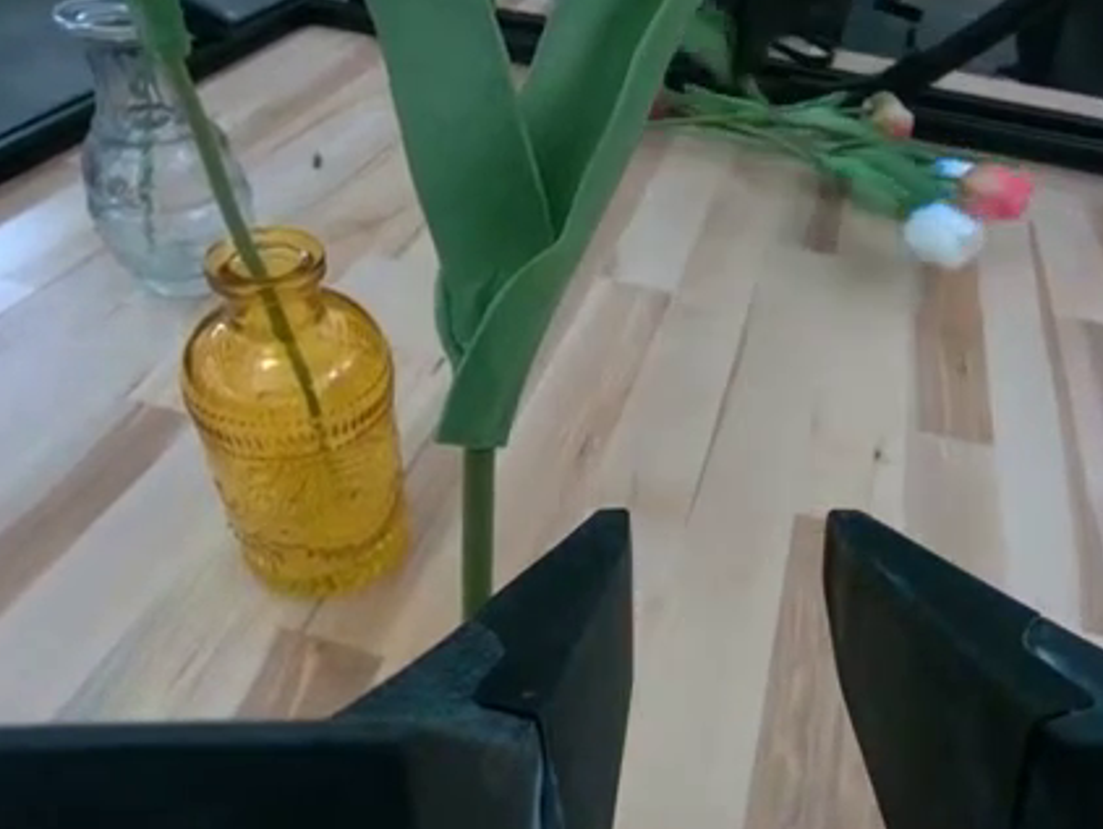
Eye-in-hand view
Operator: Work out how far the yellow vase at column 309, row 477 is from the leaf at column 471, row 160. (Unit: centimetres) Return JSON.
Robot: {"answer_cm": 20}
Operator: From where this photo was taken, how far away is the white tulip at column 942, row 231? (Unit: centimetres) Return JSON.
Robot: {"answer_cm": 49}
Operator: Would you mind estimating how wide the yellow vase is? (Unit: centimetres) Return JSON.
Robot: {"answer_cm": 6}
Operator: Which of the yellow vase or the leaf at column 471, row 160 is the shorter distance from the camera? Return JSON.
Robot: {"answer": "leaf"}
